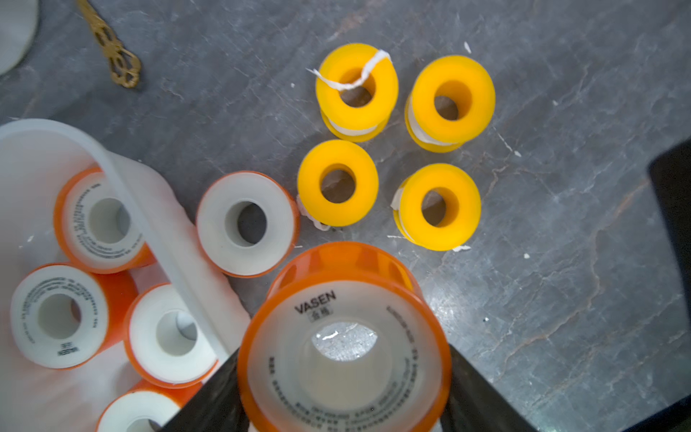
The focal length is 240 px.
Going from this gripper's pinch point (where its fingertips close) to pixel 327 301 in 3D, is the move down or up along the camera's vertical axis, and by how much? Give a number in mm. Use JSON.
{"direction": "up", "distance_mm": 27}

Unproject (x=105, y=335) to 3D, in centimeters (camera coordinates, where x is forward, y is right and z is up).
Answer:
(17.1, -16.8, -7.8)

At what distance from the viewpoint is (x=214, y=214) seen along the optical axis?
171 mm

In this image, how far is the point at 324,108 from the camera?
171mm

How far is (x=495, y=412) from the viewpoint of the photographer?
0.198 ft

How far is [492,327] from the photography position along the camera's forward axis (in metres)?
0.198

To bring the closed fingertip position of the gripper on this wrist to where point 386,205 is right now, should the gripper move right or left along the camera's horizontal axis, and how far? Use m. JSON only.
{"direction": "right", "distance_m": 0.035}

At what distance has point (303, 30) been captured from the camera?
0.642 feet

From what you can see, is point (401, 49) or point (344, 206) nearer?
point (344, 206)

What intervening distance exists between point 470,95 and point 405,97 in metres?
0.047

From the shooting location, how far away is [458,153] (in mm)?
197

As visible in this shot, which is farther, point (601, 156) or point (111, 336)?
point (601, 156)

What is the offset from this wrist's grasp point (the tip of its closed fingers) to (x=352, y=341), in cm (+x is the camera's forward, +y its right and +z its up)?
(10.4, 0.7, -4.5)

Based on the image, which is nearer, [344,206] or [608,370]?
[344,206]

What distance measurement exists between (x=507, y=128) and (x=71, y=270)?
34.1cm

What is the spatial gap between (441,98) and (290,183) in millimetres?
138

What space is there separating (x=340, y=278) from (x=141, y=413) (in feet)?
0.684

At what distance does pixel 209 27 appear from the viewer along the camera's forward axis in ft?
0.642

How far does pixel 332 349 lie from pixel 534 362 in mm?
167

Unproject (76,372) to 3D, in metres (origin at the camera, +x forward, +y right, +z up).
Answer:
(0.193, -0.213, -0.115)

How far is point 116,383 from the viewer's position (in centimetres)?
19.8

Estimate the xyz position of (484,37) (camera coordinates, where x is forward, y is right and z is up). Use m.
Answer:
(0.195, 0.115, 0.136)

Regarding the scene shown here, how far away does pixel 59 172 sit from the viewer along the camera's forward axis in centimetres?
16.7

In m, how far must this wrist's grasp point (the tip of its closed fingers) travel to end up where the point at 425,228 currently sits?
0.107

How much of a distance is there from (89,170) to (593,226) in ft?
1.262
